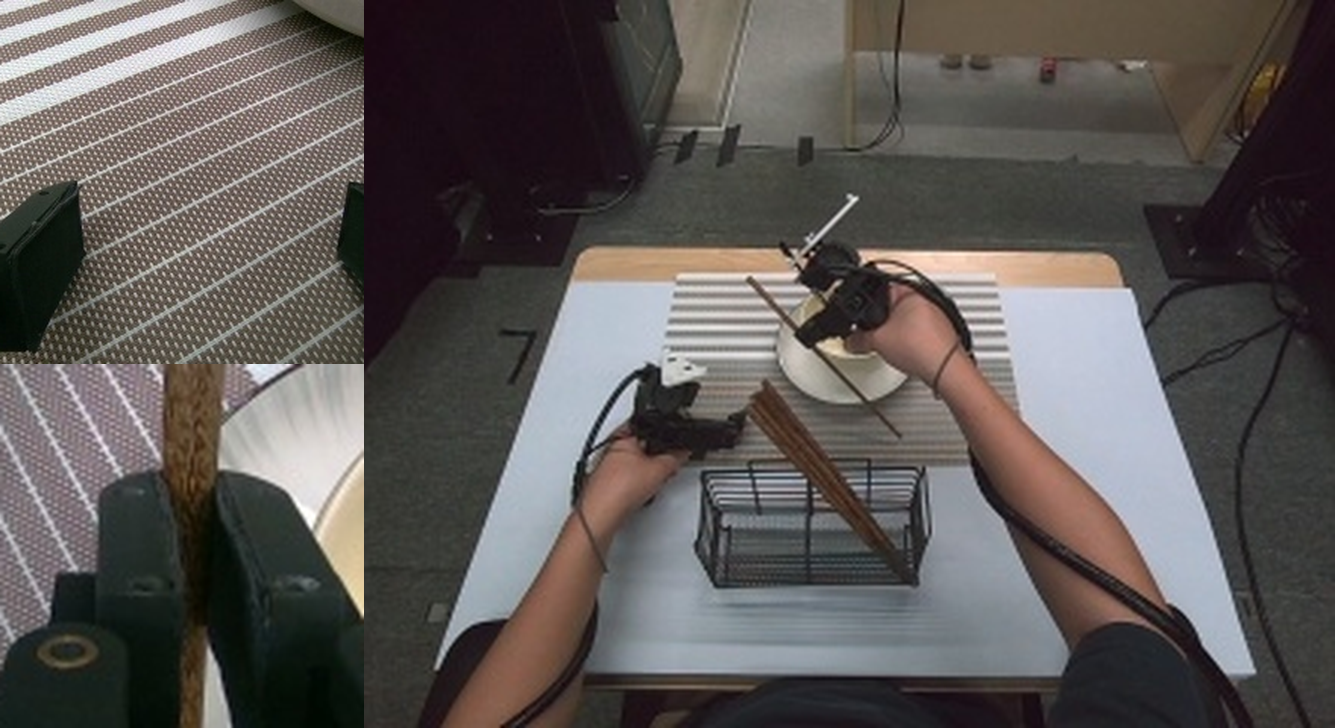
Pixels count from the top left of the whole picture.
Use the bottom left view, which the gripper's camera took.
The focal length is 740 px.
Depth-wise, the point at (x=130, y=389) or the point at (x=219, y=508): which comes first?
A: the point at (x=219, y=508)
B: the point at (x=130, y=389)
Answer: A
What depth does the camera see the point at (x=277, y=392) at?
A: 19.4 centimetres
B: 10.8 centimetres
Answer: A
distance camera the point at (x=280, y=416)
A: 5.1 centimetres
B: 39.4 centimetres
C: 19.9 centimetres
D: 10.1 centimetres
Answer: C
